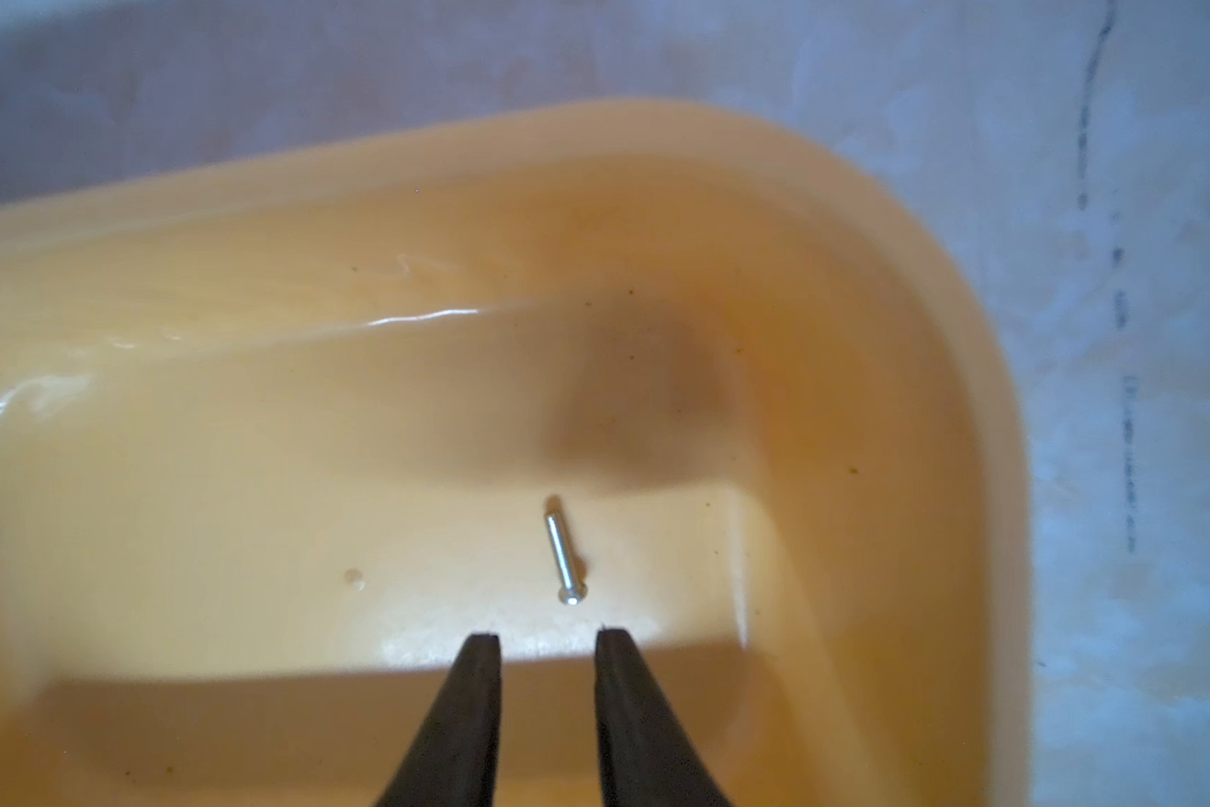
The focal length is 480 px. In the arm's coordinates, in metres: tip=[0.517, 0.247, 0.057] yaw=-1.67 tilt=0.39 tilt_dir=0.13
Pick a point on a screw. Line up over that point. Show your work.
Screw: at (572, 593)
Spot straight below the gripper: (554, 586)
Offset right in the picture ≈ 0.004 m
Offset up in the picture ≈ -0.002 m
Picture right, in the arm's axes = (cos(yaw), sin(yaw)) = (cos(-1.67), sin(-1.67)) = (-0.099, -0.995)
Picture up, in the arm's axes = (-sin(yaw), cos(yaw)) = (0.995, -0.099)
Move = offset right × picture right + offset up × picture up = 0.004 × (-0.099, -0.995) + (-0.002) × (0.995, -0.099) = (-0.002, -0.004) m
Target = tip + move = (0.517, 0.247) + (-0.002, -0.004) = (0.515, 0.243) m
Distance to move = √((-0.002)² + (-0.004)²) = 0.004 m
Lined up to begin with (within 0.02 m)? 0.004 < 0.02, so yes
